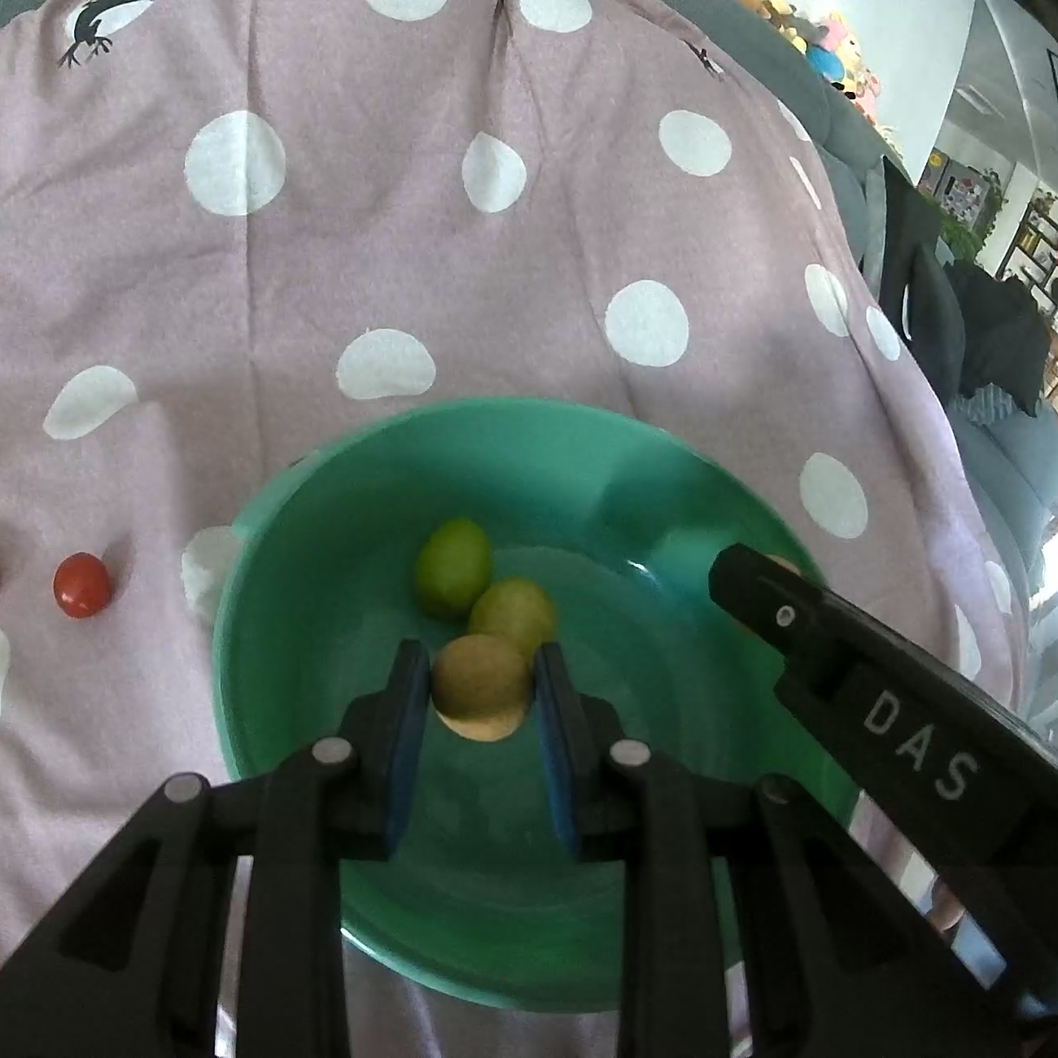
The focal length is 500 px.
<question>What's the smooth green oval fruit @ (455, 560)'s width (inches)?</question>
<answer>1.2 in</answer>
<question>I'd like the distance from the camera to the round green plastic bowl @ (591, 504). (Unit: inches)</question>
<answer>8.8 in</answer>
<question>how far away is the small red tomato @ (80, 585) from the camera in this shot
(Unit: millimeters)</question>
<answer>168 mm</answer>
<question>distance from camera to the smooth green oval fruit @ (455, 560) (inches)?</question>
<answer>7.8 in</answer>
